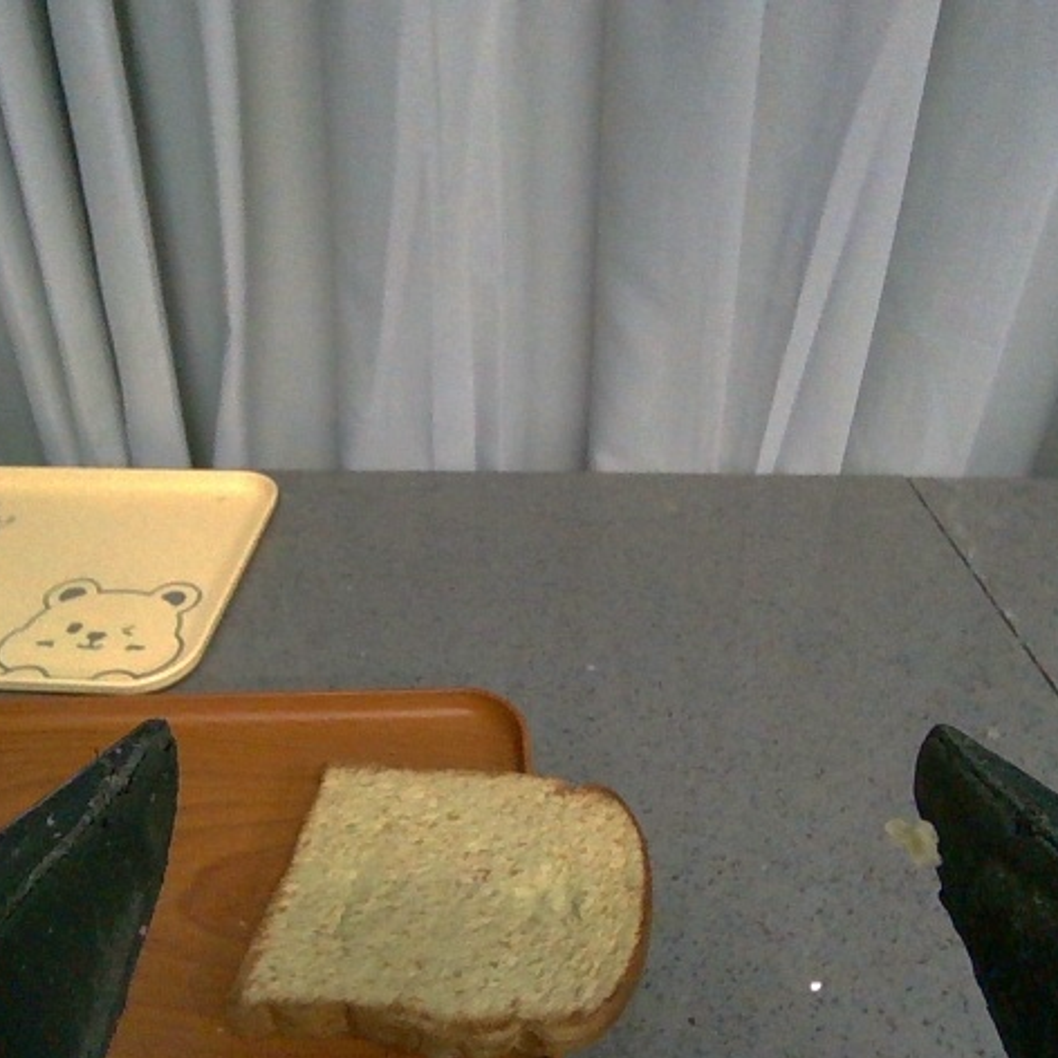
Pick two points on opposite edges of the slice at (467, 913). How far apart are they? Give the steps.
True size ≈ 14.1 cm
Opposite edges: (277, 891), (646, 935)
Size in pixels = √((646 - 277)² + (935 - 891)²) = 372 px
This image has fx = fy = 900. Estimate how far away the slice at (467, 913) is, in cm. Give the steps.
Distance from the camera = focal length · true size / size in pixels = 900 · 14.1 / 372 = 34.1 cm
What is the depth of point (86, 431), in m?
0.658
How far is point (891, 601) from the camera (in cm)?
53.1
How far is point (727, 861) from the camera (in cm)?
37.9
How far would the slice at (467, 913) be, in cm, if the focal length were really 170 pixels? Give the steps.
Distance from the camera = focal length · true size / size in pixels = 170 · 14.1 / 372 = 6.4 cm
